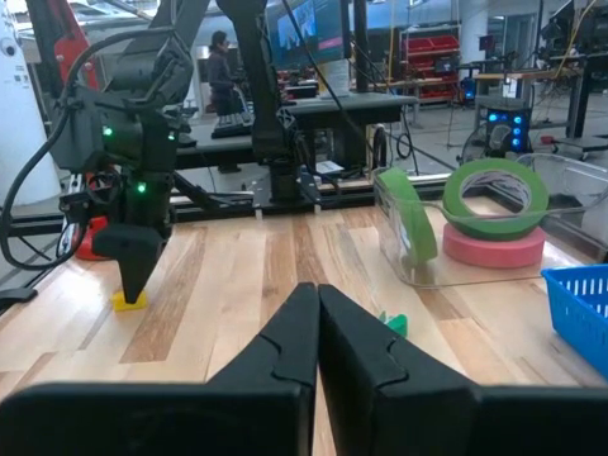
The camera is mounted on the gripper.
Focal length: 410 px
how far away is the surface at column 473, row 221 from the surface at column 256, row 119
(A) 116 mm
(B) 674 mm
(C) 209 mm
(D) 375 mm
D
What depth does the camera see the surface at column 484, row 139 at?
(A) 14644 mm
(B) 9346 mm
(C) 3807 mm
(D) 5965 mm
C
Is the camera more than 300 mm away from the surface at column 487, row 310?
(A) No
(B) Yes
B
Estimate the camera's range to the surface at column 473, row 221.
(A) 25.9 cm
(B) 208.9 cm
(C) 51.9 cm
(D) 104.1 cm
C
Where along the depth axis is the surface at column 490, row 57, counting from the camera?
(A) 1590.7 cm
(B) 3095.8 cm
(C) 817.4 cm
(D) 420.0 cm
D
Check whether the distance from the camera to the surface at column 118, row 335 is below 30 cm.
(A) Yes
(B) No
B
